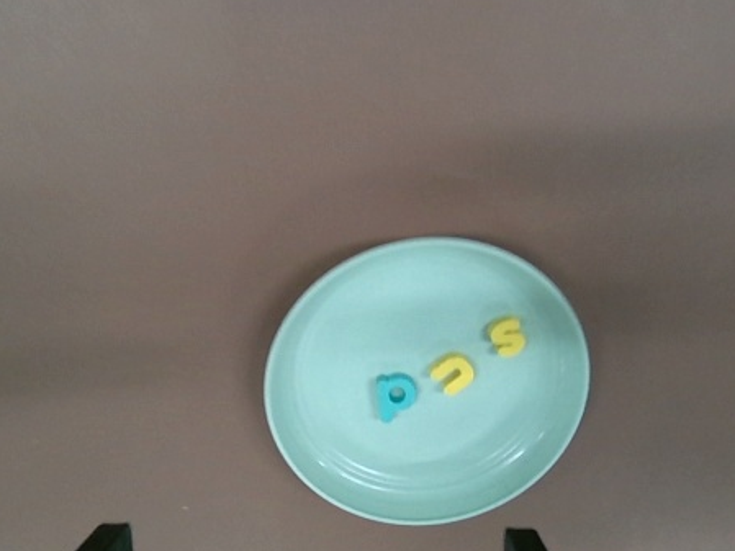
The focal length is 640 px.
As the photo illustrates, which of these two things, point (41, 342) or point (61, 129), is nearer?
point (61, 129)

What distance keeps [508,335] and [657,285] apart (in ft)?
0.32

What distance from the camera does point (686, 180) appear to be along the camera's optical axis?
0.37m

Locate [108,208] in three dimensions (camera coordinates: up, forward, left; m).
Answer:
(0.038, 0.362, 0.147)

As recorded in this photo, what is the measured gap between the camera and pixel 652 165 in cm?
36.8

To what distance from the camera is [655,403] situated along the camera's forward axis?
42.1 centimetres

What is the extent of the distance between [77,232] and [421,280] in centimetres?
20.1

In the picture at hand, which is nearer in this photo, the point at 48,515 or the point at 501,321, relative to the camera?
the point at 501,321

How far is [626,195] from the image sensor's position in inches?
14.68

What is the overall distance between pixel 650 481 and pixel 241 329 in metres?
0.31

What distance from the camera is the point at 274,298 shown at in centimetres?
38.4

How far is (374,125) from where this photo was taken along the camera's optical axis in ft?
1.16

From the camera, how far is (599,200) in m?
0.37

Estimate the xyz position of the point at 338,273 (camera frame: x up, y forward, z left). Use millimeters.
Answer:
(1, 361, 17)

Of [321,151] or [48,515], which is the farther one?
[48,515]

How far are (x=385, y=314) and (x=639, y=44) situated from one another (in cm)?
20.4

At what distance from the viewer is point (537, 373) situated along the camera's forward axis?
1.307 feet

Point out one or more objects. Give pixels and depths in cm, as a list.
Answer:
- green plate [378, 309]: 38.4 cm
